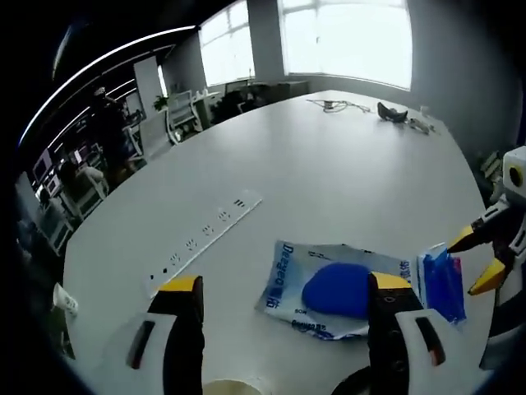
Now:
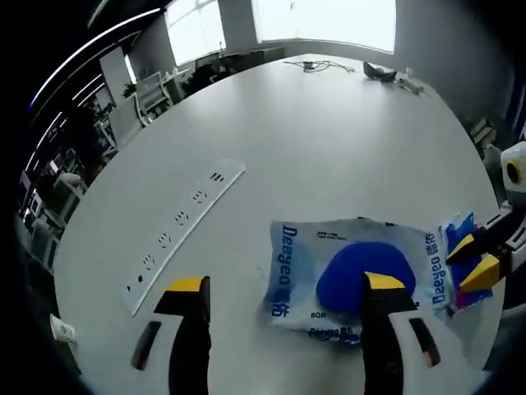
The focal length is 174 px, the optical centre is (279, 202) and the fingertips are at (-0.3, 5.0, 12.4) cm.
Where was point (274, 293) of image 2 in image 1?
[270, 290]
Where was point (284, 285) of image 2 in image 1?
[279, 286]
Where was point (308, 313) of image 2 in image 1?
[293, 309]
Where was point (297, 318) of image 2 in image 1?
[285, 311]
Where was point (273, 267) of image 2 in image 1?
[272, 272]
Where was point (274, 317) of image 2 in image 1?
[268, 307]
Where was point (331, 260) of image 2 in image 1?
[316, 273]
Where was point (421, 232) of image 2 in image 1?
[396, 260]
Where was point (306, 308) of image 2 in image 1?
[293, 304]
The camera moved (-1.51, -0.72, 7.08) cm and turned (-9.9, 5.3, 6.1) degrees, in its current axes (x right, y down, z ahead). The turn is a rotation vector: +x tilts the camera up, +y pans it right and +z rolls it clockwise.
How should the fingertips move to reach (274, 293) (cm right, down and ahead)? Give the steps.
Match in image 1: (270, 290)
Lens distortion: small
Corrected for the turn = (270, 290) rotated by (9.9, -5.3, -6.1) degrees = (262, 257)
Disparity in y = 257 − 293 = -36 px
Pixels from centre = 257 − 202 = 55 px
Depth = (focal length × move down − pixels from centre × move ahead) ÷ disparity = (174 × (-0.72) − 55 × 7.08) ÷ (-36) = (-125.28 − 389.4) ÷ (-36) = -514.68 ÷ (-36) = 14.3 cm
Right of the camera ≈ -0.5 cm
Down from the camera ≈ 8.2 cm
From the fingertips = (right, down, depth) − fingertips = (-0.5, 8.2, 14.3) − (-0.3, 5.0, 12.4) = (-0.2, 3.2, 1.9) cm
Between the fingers? no
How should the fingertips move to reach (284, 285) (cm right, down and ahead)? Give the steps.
Match in image 1: (279, 286)
Lens distortion: small
Corrected for the turn = (279, 286) rotated by (9.9, -5.3, -6.1) degrees = (270, 252)
Disparity in y = 252 − 285 = -33 px
Pixels from centre = 252 − 202 = 50 px
Depth = (focal length × move down − pixels from centre × move ahead) ÷ disparity = (174 × (-0.72) − 50 × 7.08) ÷ (-33) = (-125.28 − 354) ÷ (-33) = -479.28 ÷ (-33) = 14.5 cm
Right of the camera ≈ 0.5 cm
Down from the camera ≈ 7.5 cm
From the fingertips = (right, down, depth) − fingertips = (0.5, 7.5, 14.5) − (-0.3, 5.0, 12.4) = (0.8, 2.5, 2.1) cm
Between the fingers? no
